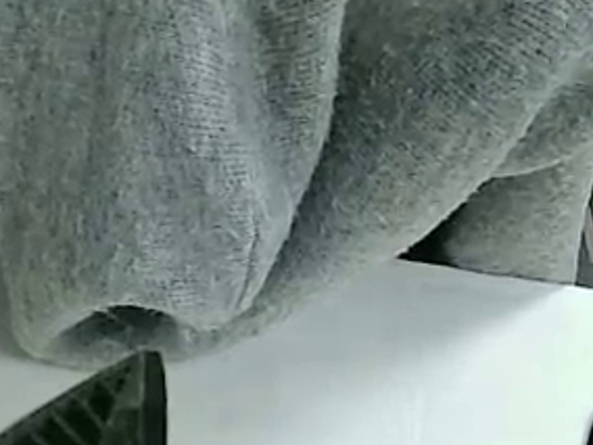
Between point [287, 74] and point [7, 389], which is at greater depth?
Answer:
From the camera's viewpoint, the farther of point [287, 74] and point [7, 389] is point [7, 389].
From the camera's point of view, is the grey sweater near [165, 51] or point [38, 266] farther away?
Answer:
Out of point [38, 266] and the grey sweater near [165, 51], the one further from the camera is point [38, 266].
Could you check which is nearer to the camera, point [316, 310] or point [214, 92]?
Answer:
Depth-wise, of point [316, 310] and point [214, 92], the nearer is point [214, 92].
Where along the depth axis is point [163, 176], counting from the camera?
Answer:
As far as I can tell, point [163, 176] is 12.9 inches from the camera.
